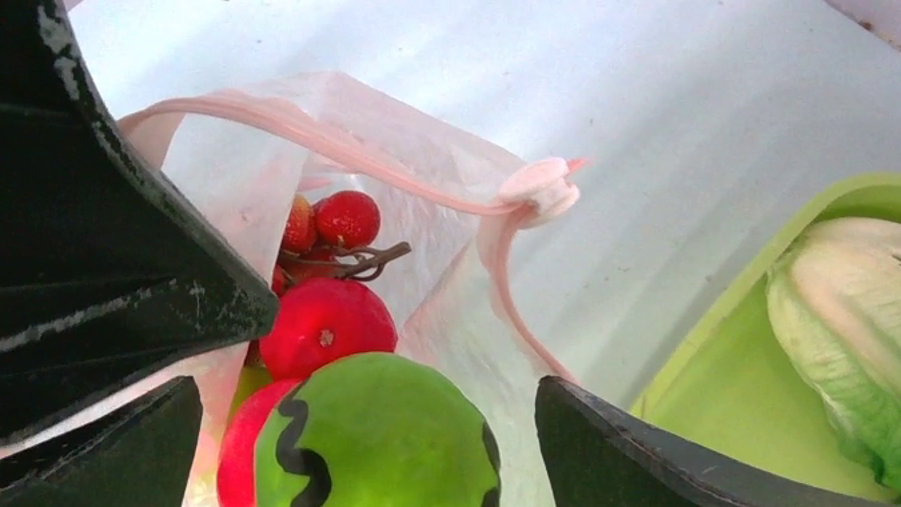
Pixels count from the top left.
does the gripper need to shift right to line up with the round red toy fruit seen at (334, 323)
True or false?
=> false
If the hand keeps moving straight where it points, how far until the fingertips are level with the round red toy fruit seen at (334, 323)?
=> 93 mm
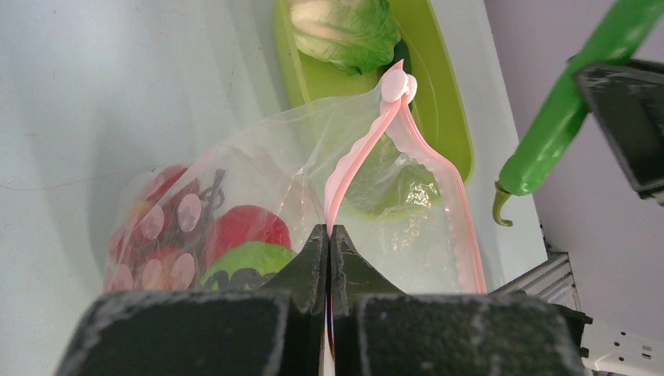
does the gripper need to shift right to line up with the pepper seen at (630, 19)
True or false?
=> true
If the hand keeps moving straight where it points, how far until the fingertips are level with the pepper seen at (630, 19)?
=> 115 mm
